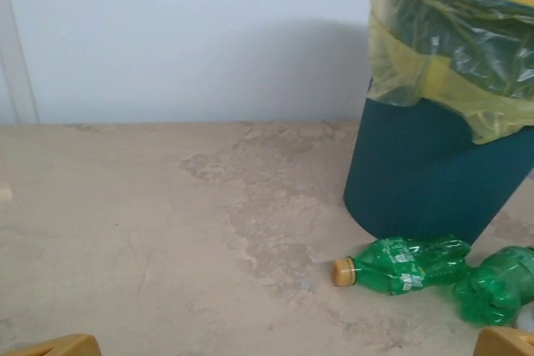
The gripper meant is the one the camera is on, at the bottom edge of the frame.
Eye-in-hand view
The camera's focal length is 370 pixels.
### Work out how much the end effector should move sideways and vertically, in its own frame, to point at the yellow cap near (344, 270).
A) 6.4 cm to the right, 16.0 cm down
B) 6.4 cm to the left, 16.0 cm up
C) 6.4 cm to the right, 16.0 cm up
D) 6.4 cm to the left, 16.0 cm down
A)

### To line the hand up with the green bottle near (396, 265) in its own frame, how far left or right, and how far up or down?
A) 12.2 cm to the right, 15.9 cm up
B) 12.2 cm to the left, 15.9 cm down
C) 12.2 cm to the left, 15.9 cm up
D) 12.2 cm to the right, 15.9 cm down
D)

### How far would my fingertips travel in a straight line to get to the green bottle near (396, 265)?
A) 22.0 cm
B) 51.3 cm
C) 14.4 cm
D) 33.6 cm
D)

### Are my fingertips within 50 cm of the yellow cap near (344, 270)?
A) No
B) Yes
B)

